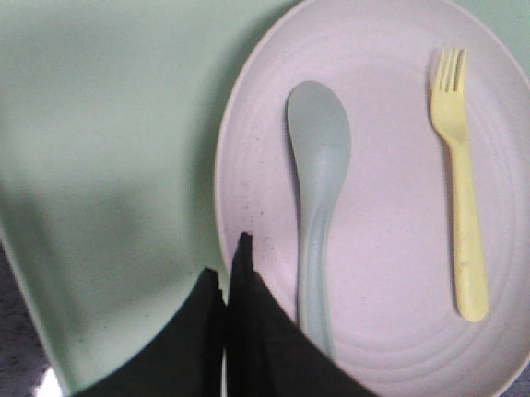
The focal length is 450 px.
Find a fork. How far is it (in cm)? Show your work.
Location: (460, 222)
Opposite edges: (445, 49), (469, 322)
Size in the image = √((469 − 445)² + (322 − 49)²) = 274 px
Real size ≈ 16.4 cm
Distance from the camera = focal length × real size ÷ size in the image = 450 × 16.4 ÷ 274 = 26.9 cm
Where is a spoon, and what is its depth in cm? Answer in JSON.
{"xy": [317, 184], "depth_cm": 23.3}
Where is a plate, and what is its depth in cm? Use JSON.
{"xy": [382, 139], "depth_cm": 26.5}
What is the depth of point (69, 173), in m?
0.199
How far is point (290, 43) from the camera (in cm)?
22.9
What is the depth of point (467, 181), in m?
0.275
